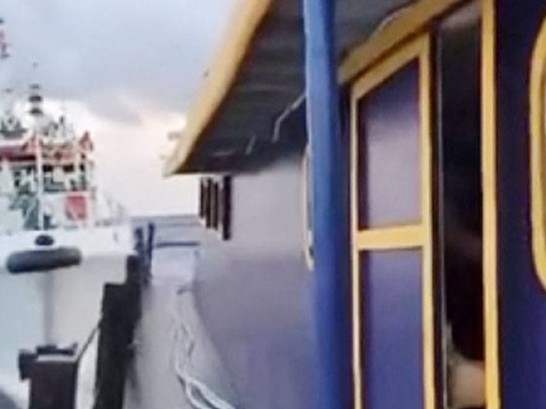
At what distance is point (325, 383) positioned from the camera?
234 centimetres

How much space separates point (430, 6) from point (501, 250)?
796 mm

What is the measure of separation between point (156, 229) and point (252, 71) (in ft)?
101

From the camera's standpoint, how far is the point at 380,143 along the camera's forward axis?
4032 millimetres

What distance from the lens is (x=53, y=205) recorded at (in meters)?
28.6

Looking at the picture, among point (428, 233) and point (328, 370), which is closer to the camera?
point (328, 370)

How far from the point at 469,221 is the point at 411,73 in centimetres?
73

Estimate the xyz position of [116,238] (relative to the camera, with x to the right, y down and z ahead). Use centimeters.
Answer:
(-311, 68, 2590)

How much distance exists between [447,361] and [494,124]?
0.90 m

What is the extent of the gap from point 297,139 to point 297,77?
1475 mm

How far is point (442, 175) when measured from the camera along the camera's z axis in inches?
135

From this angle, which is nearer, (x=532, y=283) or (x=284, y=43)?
(x=532, y=283)

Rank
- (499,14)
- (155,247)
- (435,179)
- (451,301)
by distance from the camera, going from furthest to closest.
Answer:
(155,247), (451,301), (435,179), (499,14)

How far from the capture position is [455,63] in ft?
11.9

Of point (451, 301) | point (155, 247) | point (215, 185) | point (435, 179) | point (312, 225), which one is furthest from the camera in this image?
point (155, 247)

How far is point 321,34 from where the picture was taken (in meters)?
2.32

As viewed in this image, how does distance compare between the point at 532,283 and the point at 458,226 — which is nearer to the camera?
the point at 532,283

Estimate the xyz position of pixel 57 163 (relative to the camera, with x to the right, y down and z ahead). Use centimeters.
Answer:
(-503, -95, 3048)

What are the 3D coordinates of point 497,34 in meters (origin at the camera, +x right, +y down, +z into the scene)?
(0.48, -0.36, 2.76)

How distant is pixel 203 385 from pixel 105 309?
95cm

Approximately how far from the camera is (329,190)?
2.30 m

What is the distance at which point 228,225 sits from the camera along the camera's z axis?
12.4 metres

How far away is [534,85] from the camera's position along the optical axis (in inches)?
100
